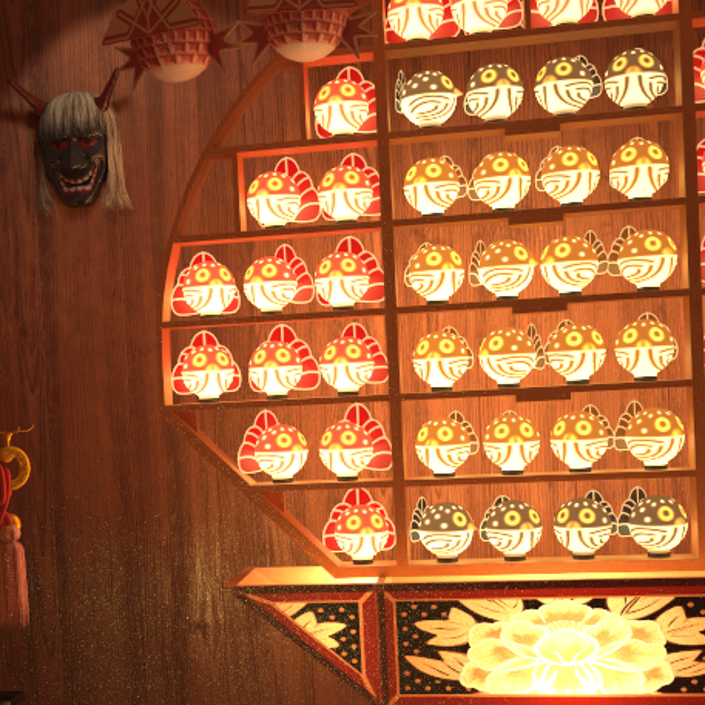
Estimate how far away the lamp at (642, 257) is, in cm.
336.8
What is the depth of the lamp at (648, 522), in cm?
339.7
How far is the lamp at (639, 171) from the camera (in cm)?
335.9
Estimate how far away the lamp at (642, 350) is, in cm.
338.0
